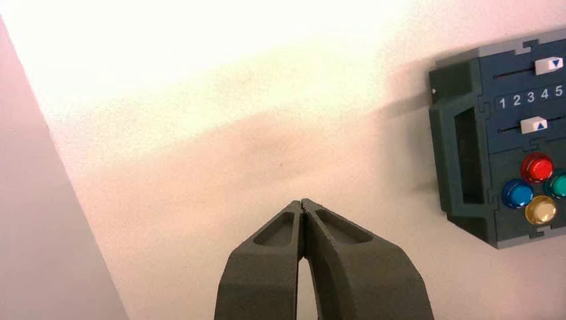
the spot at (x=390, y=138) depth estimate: 38.8 cm.
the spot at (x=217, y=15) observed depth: 35.8 cm.
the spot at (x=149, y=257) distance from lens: 39.6 cm.
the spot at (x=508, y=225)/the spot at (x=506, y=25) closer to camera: The spot at (x=508, y=225).
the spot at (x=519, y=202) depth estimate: 30.6 cm.
